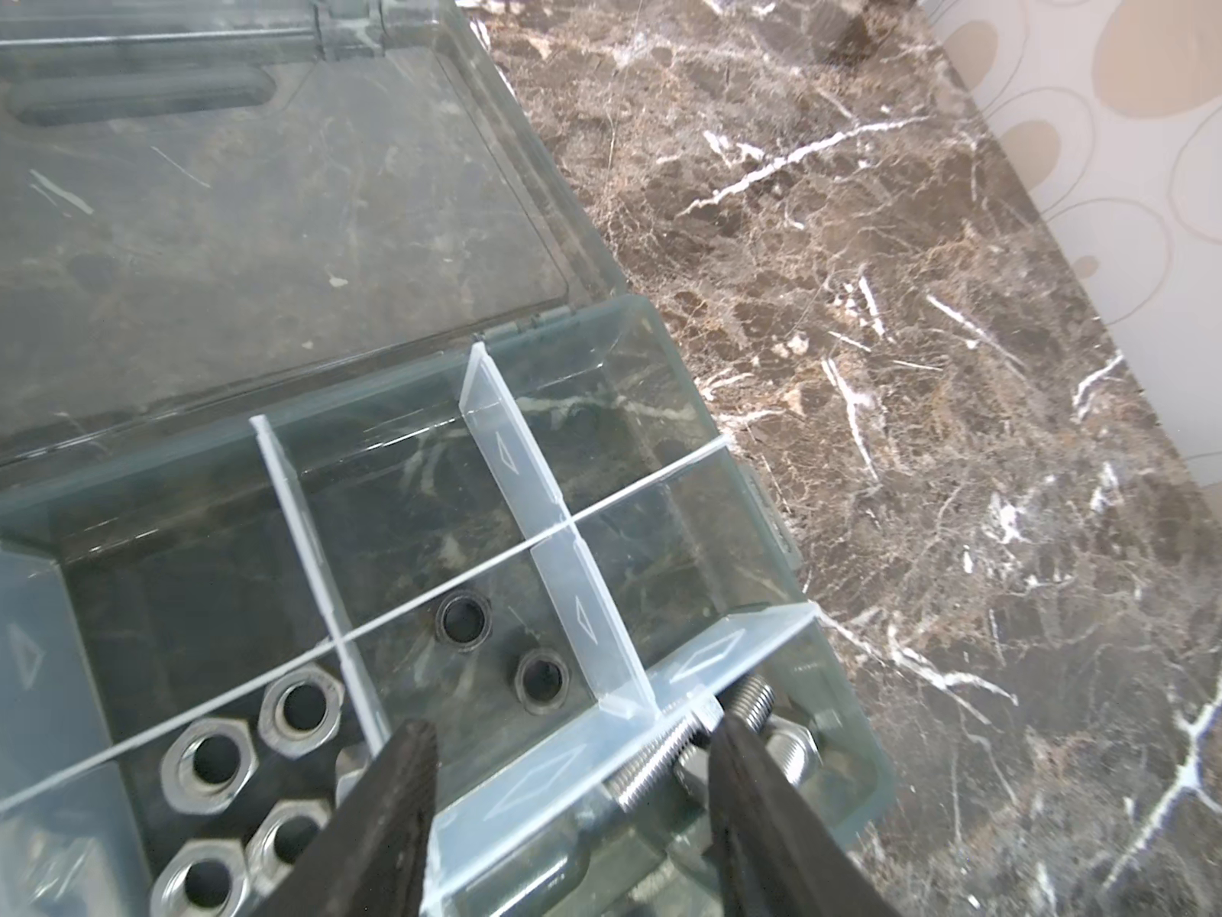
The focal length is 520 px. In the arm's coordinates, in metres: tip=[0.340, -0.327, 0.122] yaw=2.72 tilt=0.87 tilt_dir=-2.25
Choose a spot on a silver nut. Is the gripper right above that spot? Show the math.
Silver nut: pixel (202, 778)
Where the gripper would land: (479, 712)
Error right in the picture: about -0.085 m
Error up in the picture: about -0.015 m
Picture right, in the arm's axes = (cos(yaw), sin(yaw)) = (cos(2.72), sin(2.72)) = (-0.912, 0.409)
Picture up, in the arm's axes = (-sin(yaw), cos(yaw)) = (-0.409, -0.912)
Move = error right * picture right + error up * picture up = -0.085 * (-0.912, 0.409) + (-0.015) * (-0.409, -0.912) = (0.084, -0.021) m
Goal = tip + move = (0.340, -0.327) + (0.084, -0.021) = (0.424, -0.348) m
Distance to move = sqrt(0.084^2 + (-0.021)^2) = 0.087 m
Lined up (within 0.02 m)? 0.087 >= 0.02, so no
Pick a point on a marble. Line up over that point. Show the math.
Marble: pixel (1078, 679)
Where the gripper would land: (479, 712)
Error right in the picture: about 0.331 m
Error up in the picture: about 0.008 m
Picture right, in the arm's axes = (cos(yaw), sin(yaw)) = (cos(2.72), sin(2.72)) = (-0.912, 0.409)
Picture up, in the arm's axes = (-sin(yaw), cos(yaw)) = (-0.409, -0.912)
Move = error right * picture right + error up * picture up = 0.331 * (-0.912, 0.409) + 0.008 * (-0.409, -0.912) = (-0.305, 0.128) m
Goal = tip + move = (0.340, -0.327) + (-0.305, 0.128) = (0.035, -0.199) m
Distance to move = sqrt((-0.305)^2 + 0.128^2) = 0.331 m
Lined up before the move (within 0.02 m)? 0.331 >= 0.02, so no
